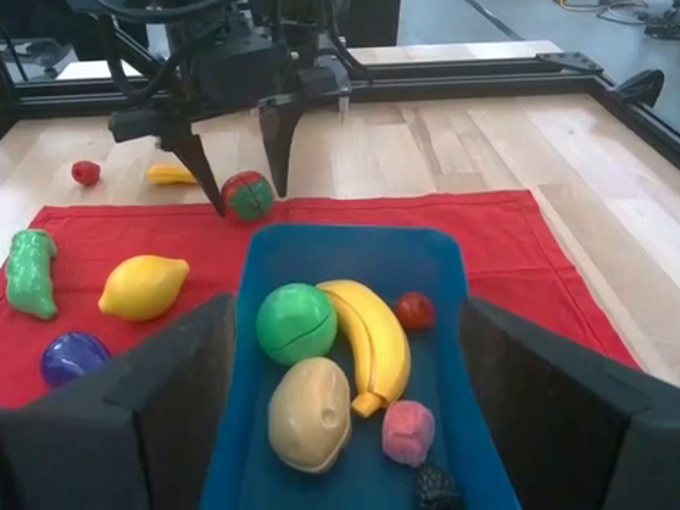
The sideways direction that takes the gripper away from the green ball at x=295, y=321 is right.
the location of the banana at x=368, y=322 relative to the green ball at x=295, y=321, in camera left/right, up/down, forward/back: 4.3 cm to the right, 0.3 cm down and 1.3 cm forward
